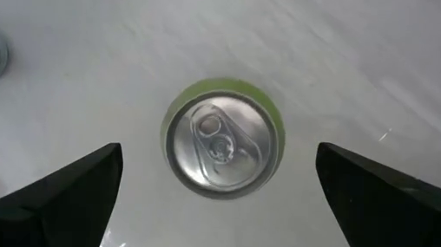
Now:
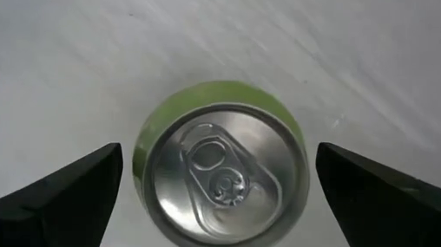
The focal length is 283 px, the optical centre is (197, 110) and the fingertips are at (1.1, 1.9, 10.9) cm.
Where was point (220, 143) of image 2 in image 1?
[218, 118]
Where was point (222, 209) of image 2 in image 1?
[218, 164]
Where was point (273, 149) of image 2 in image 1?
[256, 125]
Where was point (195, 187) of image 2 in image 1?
[200, 148]
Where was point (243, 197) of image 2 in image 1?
[233, 156]
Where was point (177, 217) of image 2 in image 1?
[188, 170]
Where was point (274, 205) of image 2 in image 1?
[256, 165]
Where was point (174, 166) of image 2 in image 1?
[186, 133]
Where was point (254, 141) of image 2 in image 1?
[242, 119]
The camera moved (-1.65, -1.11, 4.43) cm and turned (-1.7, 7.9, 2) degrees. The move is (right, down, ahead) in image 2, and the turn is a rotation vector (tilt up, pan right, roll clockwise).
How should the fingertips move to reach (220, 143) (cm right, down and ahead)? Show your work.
In image 1: (218, 118)
Lens distortion: small
With the camera's turn undone = (218, 118) rotated by (1.7, -7.9, -2) degrees = (179, 110)
Parallax in x = 179 − 220 = -41 px
Pixels from centre = 179 − 197 = -18 px
Depth = (focal length × move right − pixels from centre × move ahead) / parallax = (283 × (-1.65) − (-18) × 4.43) / (-41) = (-466.95 − (-79.74)) / (-41) = -387.21 / (-41) = 9.4 cm
Right of the camera = (x − centre x) × depth / focal length = (220 − 197) × 9.4 / 283 = 0.8 cm
Down from the camera = (y − centre y) × depth / focal length = (143 − 110) × 9.4 / 283 = 1.1 cm
Offset = (right, down, depth) − fingertips = (0.8, 1.1, 9.4) − (1.1, 1.9, 10.9) = (-0.3, -0.8, -1.5) cm
Between the fingers? maybe
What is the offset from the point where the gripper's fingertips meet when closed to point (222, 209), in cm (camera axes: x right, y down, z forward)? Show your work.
In image 1: (218, 164)
Lens distortion: small
With the camera's turn undone = (218, 164) rotated by (1.7, -7.9, -2) degrees = (181, 155)
Parallax in y = 155 − 209 = -54 px
Pixels from centre = 155 − 110 = 45 px
Depth = (focal length × move down − pixels from centre × move ahead) / parallax = (283 × (-1.11) − 45 × 4.43) / (-54) = (-314.13 − 199.35) / (-54) = -513.48 / (-54) = 9.5 cm
Right of the camera = (x − centre x) × depth / focal length = (222 − 197) × 9.5 / 283 = 0.8 cm
Down from the camera = (y − centre y) × depth / focal length = (209 − 110) × 9.5 / 283 = 3.3 cm
Offset = (right, down, depth) − fingertips = (0.8, 3.3, 9.5) − (1.1, 1.9, 10.9) = (-0.3, 1.4, -1.4) cm
Between the fingers? yes
